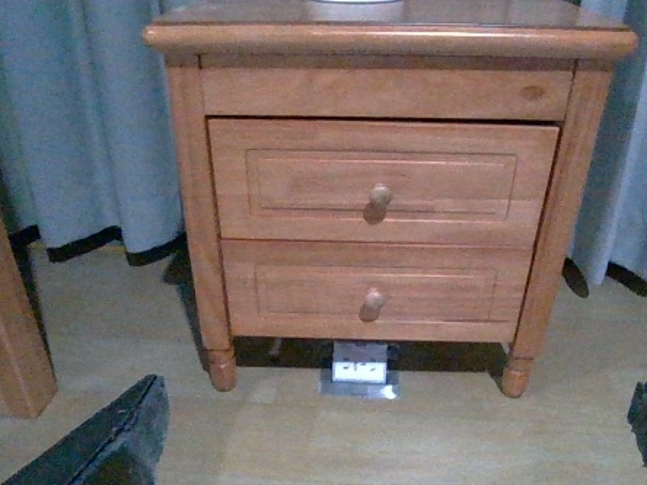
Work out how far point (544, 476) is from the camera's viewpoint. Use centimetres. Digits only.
68.1
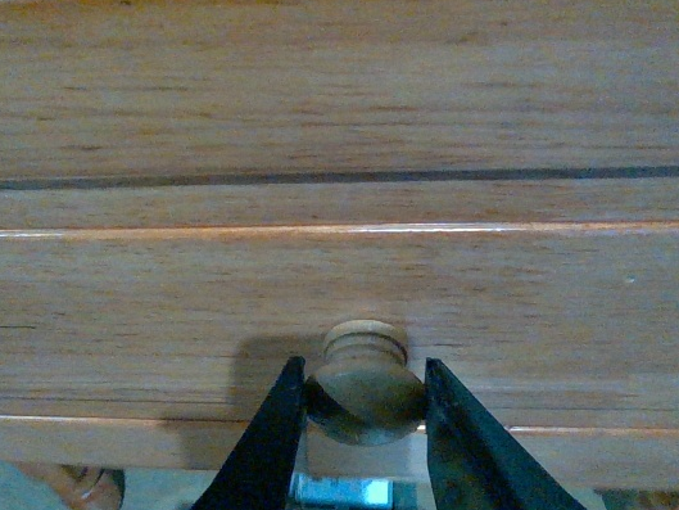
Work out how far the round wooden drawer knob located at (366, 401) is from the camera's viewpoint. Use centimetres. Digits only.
8.9
